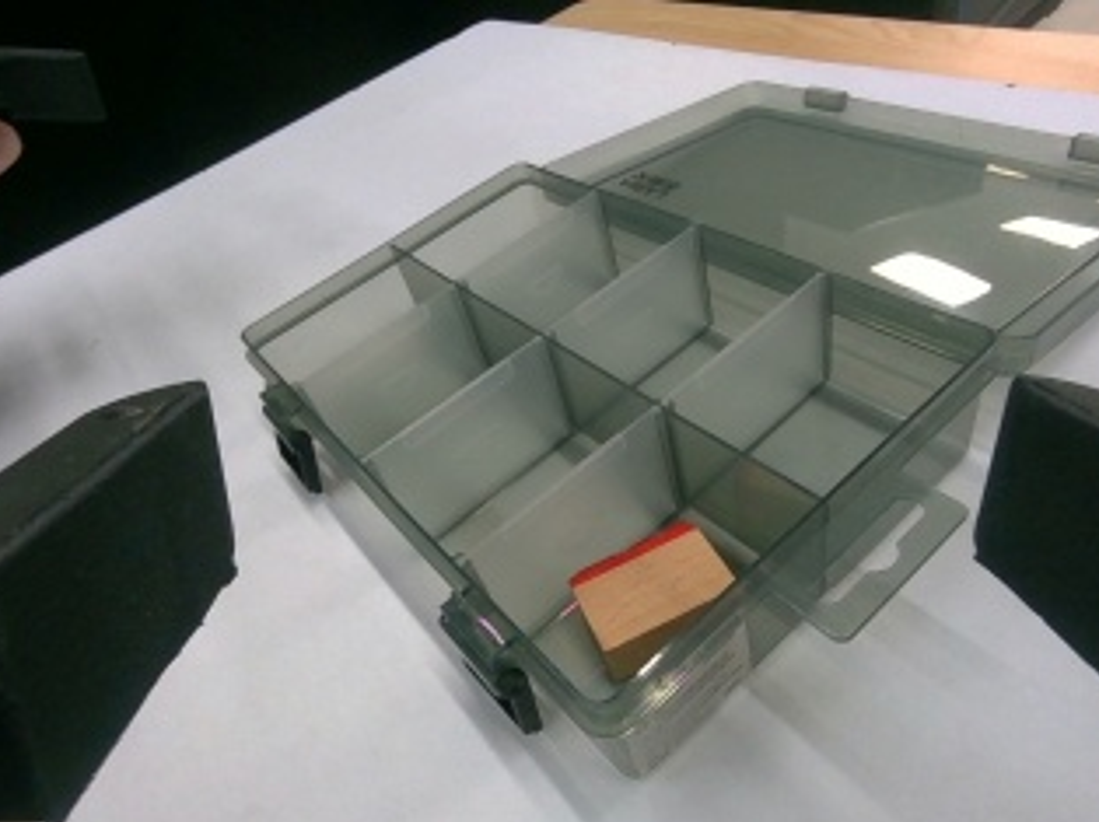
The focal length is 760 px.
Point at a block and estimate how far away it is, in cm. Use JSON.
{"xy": [652, 592], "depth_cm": 17.9}
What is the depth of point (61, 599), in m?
0.060
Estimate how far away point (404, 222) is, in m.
0.387
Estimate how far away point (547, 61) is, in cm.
49.2
